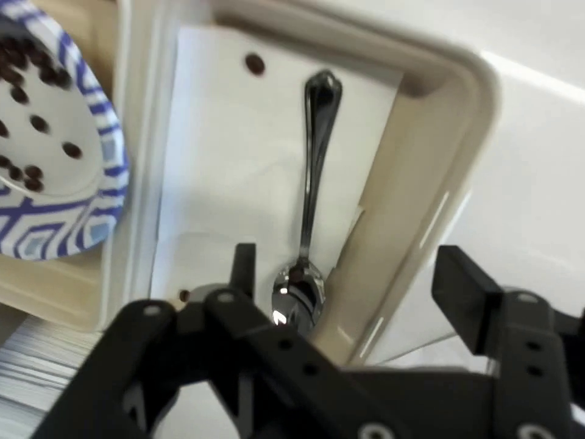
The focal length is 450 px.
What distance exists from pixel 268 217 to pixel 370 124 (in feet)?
0.279

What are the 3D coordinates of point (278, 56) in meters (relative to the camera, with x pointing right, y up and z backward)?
(-0.008, 0.085, -0.232)

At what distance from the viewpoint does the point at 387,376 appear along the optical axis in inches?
3.76

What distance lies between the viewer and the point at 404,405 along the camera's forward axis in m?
0.087

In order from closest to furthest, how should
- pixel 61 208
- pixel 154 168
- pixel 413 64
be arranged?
pixel 413 64 < pixel 154 168 < pixel 61 208

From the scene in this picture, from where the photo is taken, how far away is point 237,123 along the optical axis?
25.2 centimetres

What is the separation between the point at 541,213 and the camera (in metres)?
0.266

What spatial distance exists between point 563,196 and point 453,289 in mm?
148

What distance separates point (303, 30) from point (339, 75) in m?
0.031

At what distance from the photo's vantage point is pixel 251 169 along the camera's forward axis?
26.7 cm

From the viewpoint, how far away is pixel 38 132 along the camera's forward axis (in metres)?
0.259

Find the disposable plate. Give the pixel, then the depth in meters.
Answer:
[468,116], 0.207 meters

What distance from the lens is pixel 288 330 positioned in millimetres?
99

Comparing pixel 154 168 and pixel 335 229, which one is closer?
pixel 154 168

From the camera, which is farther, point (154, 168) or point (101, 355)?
point (154, 168)

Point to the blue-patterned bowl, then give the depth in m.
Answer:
[42,229], 0.263 m

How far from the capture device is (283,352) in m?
0.092

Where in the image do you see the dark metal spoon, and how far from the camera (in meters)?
(314,158), 0.257 meters

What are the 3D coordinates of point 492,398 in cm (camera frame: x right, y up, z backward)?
(3.8, -3.4, -8.7)

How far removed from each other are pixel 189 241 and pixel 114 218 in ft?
0.221
